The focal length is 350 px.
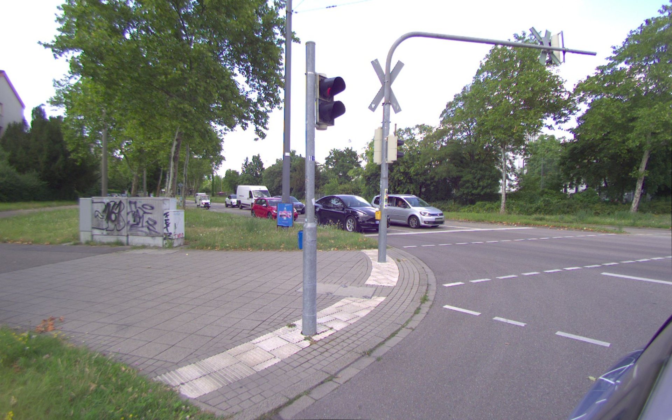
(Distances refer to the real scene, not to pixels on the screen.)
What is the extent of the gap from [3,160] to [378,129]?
143 ft

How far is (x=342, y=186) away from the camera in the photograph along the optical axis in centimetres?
7181

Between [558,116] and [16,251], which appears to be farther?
[558,116]

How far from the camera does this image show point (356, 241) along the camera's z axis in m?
10.8

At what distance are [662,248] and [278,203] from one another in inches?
496

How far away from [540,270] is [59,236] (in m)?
13.8

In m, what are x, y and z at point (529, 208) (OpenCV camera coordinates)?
(18.31, 0.17, 32.11)

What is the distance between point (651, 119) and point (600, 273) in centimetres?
2072

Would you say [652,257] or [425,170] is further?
[425,170]

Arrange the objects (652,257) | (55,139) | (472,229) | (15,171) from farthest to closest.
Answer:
(55,139), (15,171), (472,229), (652,257)

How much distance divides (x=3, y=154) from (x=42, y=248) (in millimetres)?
36173

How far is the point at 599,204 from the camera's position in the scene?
1171 inches

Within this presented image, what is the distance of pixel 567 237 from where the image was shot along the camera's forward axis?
1297cm

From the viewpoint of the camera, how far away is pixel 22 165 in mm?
38290

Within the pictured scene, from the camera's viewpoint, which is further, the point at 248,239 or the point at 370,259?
the point at 248,239

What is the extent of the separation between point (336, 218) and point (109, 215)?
29.2 feet

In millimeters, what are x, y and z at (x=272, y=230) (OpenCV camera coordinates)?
(-2248, 891, 13137)

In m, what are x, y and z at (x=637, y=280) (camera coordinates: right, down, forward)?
(5.62, 1.33, 6.39)

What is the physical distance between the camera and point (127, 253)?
9.07 m

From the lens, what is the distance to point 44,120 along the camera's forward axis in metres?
43.1

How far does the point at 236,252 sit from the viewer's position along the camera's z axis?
9.38 m

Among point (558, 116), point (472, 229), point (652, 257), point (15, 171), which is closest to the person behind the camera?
point (652, 257)

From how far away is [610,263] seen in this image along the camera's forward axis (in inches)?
319
